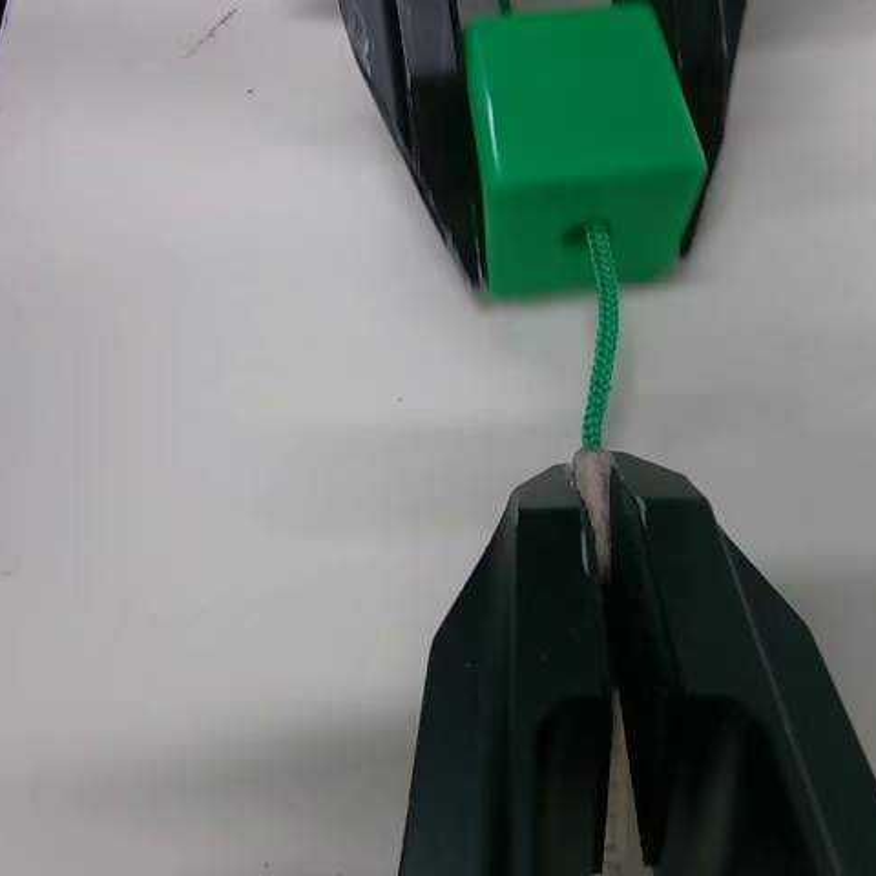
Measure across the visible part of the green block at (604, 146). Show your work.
Actual span ≈ 2.9 cm
Edge pixels: (479, 159), (697, 137)
Apparent span = √((697 − 479)² + (159 − 137)²) = 219 px
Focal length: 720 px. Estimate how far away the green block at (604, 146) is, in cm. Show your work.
Depth = focal length × actual span / apparent span = 720 × 2.9 / 219 = 9.5 cm
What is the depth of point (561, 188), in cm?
9.3
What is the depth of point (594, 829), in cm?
6.1
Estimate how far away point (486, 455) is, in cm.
10.6
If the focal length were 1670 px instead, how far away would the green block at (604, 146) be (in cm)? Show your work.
Depth = focal length × actual span / apparent span = 1670 × 2.9 / 219 = 22.1 cm
